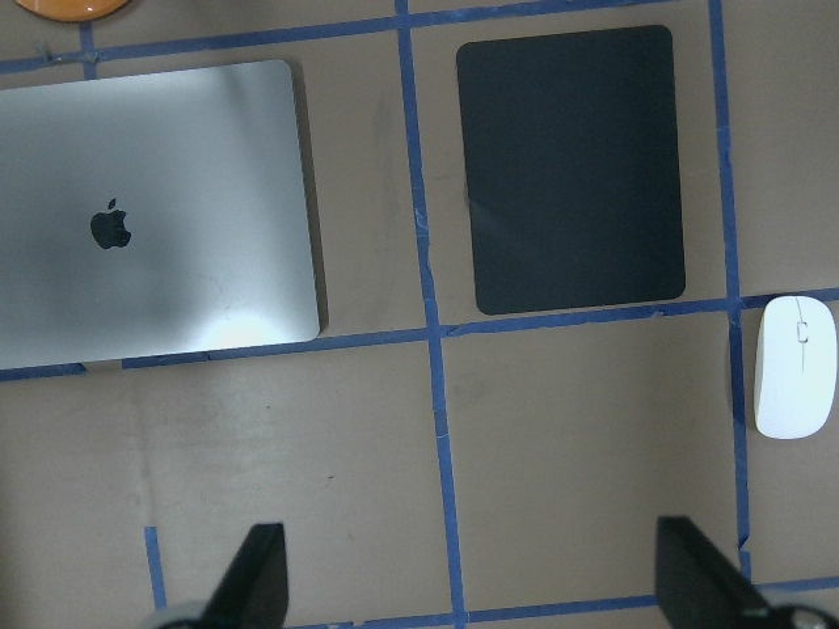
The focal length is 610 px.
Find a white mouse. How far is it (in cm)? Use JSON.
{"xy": [795, 363], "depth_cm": 46.7}
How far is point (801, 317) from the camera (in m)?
0.47
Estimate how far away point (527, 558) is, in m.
0.50
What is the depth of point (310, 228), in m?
0.47
